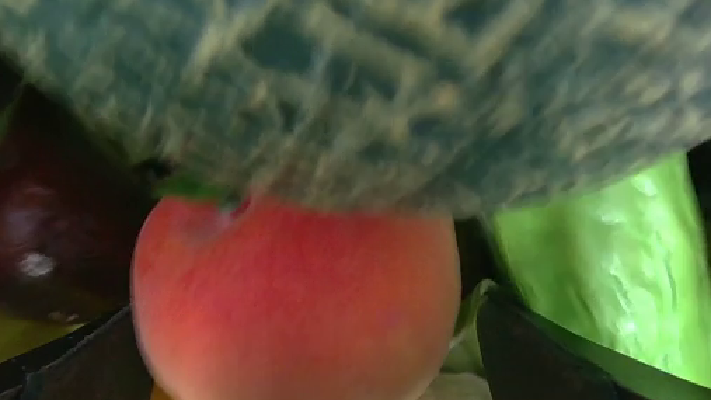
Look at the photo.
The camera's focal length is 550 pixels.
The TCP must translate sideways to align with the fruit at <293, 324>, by 0.4 cm to the left.
